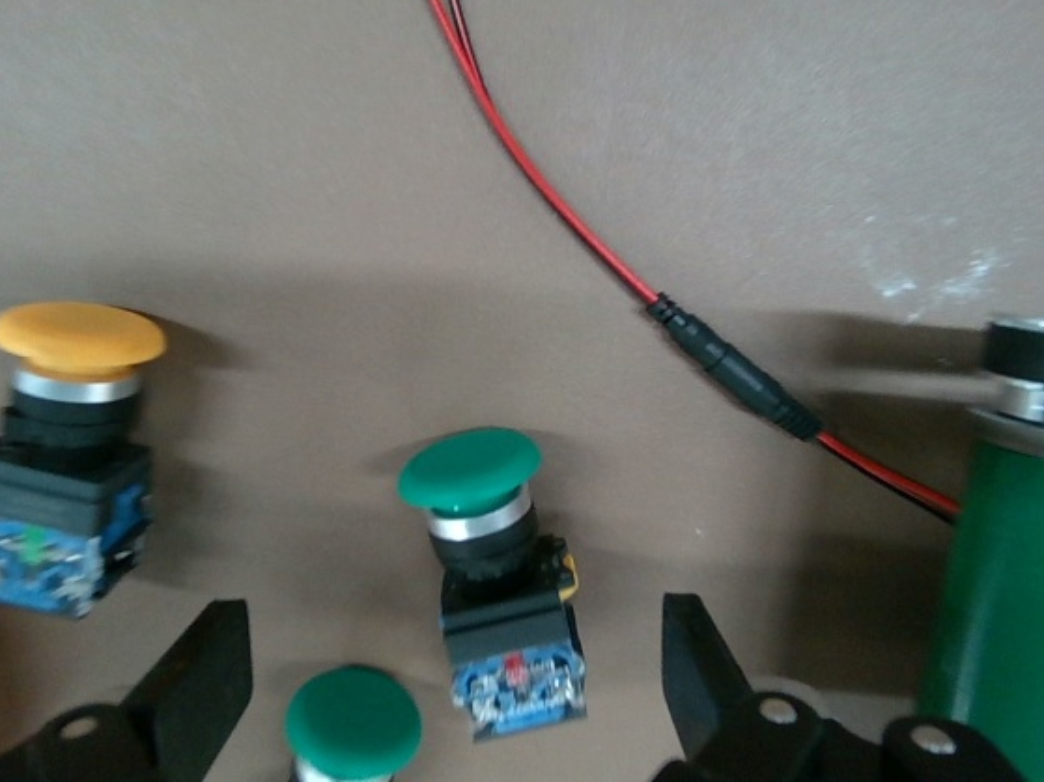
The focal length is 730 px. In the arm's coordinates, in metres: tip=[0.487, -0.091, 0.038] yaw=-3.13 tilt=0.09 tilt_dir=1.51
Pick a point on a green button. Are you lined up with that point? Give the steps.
Green button: pixel (495, 586)
Where the gripper would land: (465, 564)
Gap right in the picture ≈ 0.008 m
Gap up in the picture ≈ -0.007 m
Picture right, in the arm's axes = (cos(yaw), sin(yaw)) = (cos(-3.13), sin(-3.13)) = (-1.000, -0.012)
Picture up, in the arm's axes = (-sin(yaw), cos(yaw)) = (0.012, -1.000)
Move = gap right × picture right + gap up × picture up = 0.008 × (-1.000, -0.012) + (-0.007) × (0.012, -1.000) = (-0.008, 0.007) m
Target = tip + move = (0.487, -0.091) + (-0.008, 0.007) = (0.479, -0.084) m
Length of the move = √((-0.008)² + 0.007²) = 0.011 m
Lined up (within 0.02 m)? 0.011 < 0.02, so yes
